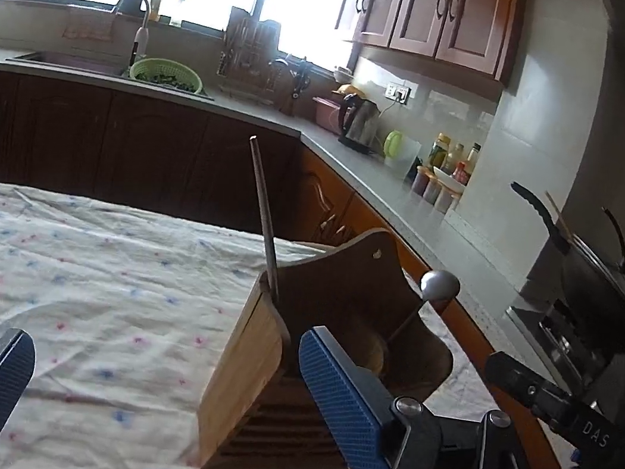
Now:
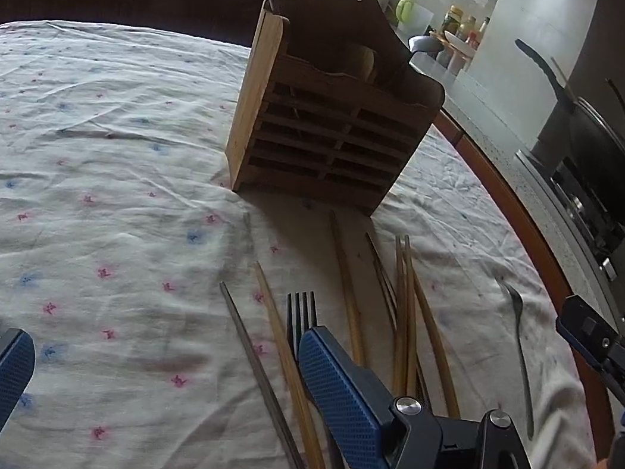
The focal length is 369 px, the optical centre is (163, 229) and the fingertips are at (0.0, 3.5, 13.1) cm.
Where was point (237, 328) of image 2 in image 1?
out of view
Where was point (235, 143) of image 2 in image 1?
[209, 419]
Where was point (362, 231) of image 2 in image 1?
out of view
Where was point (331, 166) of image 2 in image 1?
[311, 448]
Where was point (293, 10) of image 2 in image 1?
[297, 278]
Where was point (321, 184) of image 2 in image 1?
[298, 458]
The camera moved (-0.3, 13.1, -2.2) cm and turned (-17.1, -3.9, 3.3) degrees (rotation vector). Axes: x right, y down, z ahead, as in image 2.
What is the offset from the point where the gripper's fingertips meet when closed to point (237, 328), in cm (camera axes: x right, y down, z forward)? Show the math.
Match in image 1: out of view, so can't triangulate
Estimated depth ≈ 20.2 cm
Right of the camera ≈ 4.2 cm
Down from the camera ≈ 5.7 cm
Offset = (right, down, depth) - fingertips = (4.2, 5.7, 20.2) - (0.0, 3.5, 13.1) = (4.2, 2.2, 7.1) cm
Is that point where the fingertips would close? no
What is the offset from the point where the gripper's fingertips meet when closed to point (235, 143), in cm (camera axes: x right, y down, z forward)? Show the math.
Match in image 1: (209, 419)
Lens distortion: too large to triangulate
Estimated depth ≈ 29.3 cm
Right of the camera ≈ 5.9 cm
Down from the camera ≈ -7.1 cm
Offset = (right, down, depth) - fingertips = (5.9, -7.1, 29.3) - (0.0, 3.5, 13.1) = (5.9, -10.6, 16.2) cm
Is that point where the fingertips would close? no
